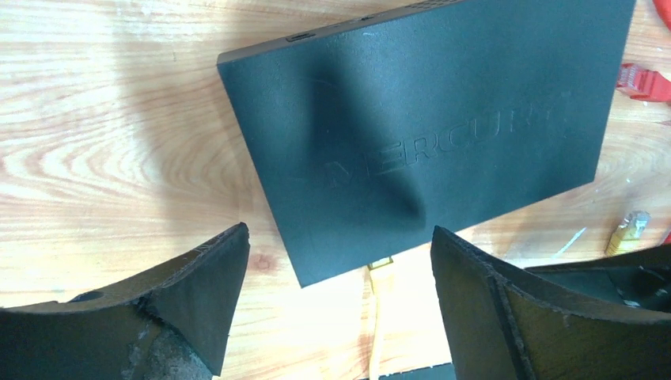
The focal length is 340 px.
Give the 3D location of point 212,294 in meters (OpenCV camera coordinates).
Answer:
(-0.041, 0.032, 0.107)

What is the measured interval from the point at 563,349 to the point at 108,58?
151 millimetres

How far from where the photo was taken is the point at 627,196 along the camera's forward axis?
23.0 cm

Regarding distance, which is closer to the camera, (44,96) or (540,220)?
(44,96)

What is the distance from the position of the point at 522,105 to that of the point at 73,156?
17.7cm

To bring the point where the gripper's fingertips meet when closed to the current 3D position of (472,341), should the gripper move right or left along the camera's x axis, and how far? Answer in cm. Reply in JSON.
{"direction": "right", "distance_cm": 4.1}

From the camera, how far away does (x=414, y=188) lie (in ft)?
0.47

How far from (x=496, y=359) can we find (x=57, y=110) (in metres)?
0.16

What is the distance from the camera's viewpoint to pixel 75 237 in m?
0.14

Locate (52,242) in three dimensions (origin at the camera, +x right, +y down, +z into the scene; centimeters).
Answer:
(-12.0, 2.0, 14.0)

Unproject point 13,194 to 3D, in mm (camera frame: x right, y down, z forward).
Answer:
(-123, 0, 127)

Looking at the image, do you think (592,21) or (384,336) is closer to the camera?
(592,21)

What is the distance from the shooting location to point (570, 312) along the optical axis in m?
0.06

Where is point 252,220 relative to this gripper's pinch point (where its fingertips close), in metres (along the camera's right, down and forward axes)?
(-0.040, -0.005, 0.011)

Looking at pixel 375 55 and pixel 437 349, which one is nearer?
pixel 375 55

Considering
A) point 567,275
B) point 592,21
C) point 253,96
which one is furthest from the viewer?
point 567,275

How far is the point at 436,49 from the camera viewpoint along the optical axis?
119mm

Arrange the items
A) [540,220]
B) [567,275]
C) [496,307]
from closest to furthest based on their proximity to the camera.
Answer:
[496,307] → [567,275] → [540,220]

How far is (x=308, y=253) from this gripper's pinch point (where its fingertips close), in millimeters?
15

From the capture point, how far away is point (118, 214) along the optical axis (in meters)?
0.14

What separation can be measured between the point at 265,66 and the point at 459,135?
0.263 ft

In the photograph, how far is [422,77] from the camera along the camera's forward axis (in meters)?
0.12

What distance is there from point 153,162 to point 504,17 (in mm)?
143

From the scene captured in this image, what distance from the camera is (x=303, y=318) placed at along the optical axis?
7.90 inches

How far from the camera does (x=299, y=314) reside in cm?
19.8

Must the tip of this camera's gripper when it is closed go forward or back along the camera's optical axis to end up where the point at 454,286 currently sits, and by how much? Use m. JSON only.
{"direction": "back", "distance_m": 0.030}

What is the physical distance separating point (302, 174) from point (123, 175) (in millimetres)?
73
